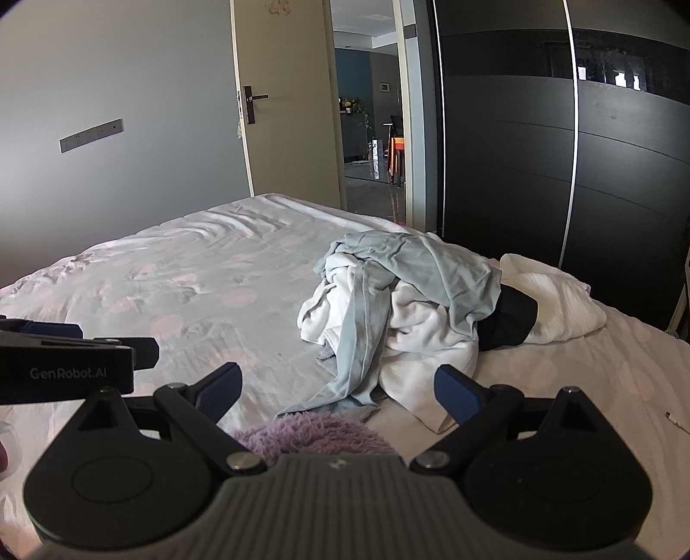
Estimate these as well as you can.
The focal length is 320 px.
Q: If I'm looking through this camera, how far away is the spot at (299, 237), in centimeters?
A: Its depth is about 86.0cm.
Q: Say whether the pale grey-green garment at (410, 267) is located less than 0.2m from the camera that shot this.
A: no
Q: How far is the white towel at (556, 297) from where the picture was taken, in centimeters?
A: The camera is 43.7cm from the white towel at (556, 297).
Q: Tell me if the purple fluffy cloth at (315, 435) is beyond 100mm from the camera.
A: yes
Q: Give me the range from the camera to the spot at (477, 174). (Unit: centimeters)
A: About 156.9cm.
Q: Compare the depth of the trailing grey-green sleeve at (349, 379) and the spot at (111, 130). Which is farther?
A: The spot at (111, 130), by depth.
